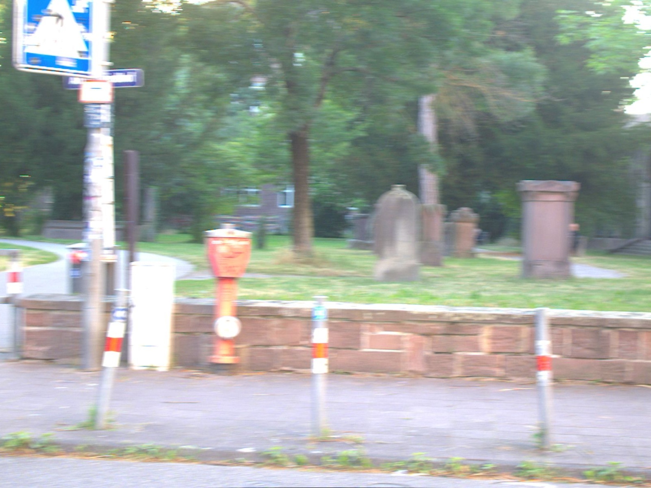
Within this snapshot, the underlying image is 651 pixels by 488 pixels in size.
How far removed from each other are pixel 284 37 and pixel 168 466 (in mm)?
19087

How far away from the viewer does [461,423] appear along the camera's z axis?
1038cm

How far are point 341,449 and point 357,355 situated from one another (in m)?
2.95

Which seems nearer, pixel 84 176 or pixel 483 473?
pixel 483 473

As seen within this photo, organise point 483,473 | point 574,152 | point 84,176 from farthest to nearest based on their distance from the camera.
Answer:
point 84,176, point 574,152, point 483,473

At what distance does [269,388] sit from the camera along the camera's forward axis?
11.7 metres

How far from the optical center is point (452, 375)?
478 inches

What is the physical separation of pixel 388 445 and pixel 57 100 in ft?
157

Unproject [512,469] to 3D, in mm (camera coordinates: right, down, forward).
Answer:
(1203, 1438, 8958)

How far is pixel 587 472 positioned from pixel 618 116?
3988cm

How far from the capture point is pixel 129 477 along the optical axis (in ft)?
28.1

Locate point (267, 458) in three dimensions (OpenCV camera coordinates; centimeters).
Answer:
(-38, 139, 906)

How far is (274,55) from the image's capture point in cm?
2949

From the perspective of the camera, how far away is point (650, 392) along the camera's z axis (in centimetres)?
1192

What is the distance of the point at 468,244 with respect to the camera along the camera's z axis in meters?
40.6

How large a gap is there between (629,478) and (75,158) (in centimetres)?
4696

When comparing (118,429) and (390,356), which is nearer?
(118,429)

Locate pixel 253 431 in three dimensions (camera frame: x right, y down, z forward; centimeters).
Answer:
(-51, 132, 985)

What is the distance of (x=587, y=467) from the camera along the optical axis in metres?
9.02

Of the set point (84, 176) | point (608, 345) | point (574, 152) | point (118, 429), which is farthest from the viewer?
point (84, 176)

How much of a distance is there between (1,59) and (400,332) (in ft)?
182

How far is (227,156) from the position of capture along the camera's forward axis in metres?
59.6

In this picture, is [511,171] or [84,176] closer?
[511,171]
